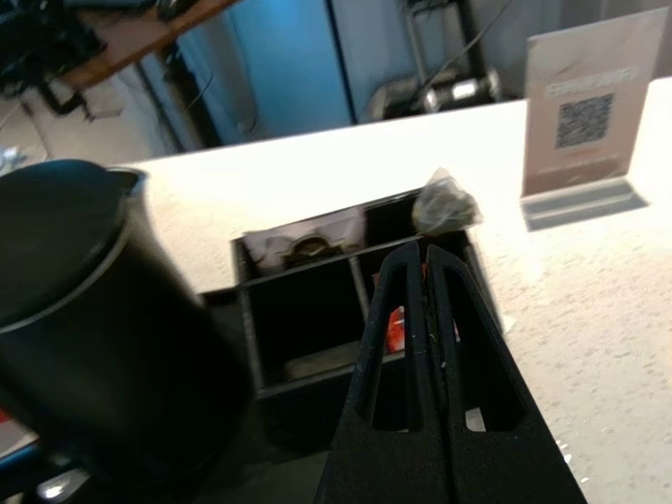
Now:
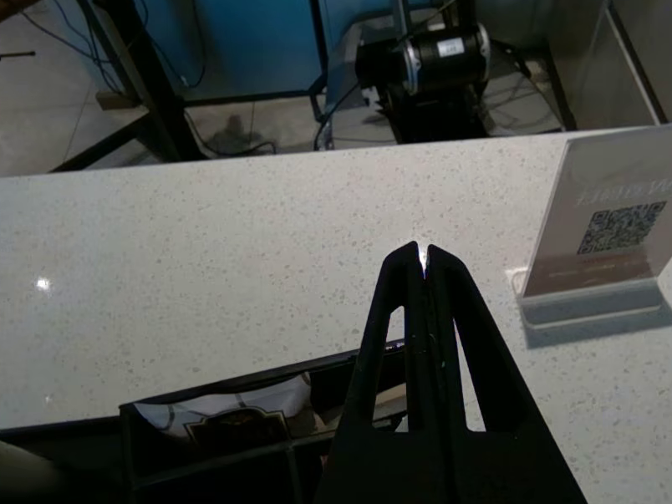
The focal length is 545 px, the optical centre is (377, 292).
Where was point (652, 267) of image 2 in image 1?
[619, 164]
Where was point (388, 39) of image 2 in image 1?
[410, 99]
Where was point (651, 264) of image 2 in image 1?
[618, 160]
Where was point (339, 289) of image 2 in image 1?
hidden
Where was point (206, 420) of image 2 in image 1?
[291, 248]
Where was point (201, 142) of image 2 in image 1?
hidden
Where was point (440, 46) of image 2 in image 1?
[455, 90]
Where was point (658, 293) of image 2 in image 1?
[628, 187]
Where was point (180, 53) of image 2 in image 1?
[229, 126]
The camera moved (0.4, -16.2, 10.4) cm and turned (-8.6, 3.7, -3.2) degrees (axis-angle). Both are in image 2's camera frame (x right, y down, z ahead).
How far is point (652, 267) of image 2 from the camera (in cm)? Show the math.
Match in image 1: (619, 164)
Lens distortion: small
Corrected for the turn = (619, 164) rotated by (8.6, -3.7, 3.2) degrees = (597, 92)
Shift in y = 92 - 267 = -175 px
Pixels from centre = 92 - 292 = -200 px
Depth = (focal length × move down - pixels from centre × move ahead) / shift = (545 × (-16.2) - (-200) × 10.4) / (-175) = (-8829 - (-2080)) / (-175) = -6749 / (-175) = 38.6 cm
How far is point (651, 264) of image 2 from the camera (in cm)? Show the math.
Match in image 1: (618, 160)
Lens distortion: small
Corrected for the turn = (618, 160) rotated by (8.6, -3.7, 3.2) degrees = (596, 88)
Shift in y = 88 - 264 = -176 px
Pixels from centre = 88 - 292 = -204 px
Depth = (focal length × move down - pixels from centre × move ahead) / shift = (545 × (-16.2) - (-204) × 10.4) / (-176) = (-8829 - (-2121.6)) / (-176) = -6707.4 / (-176) = 38.1 cm
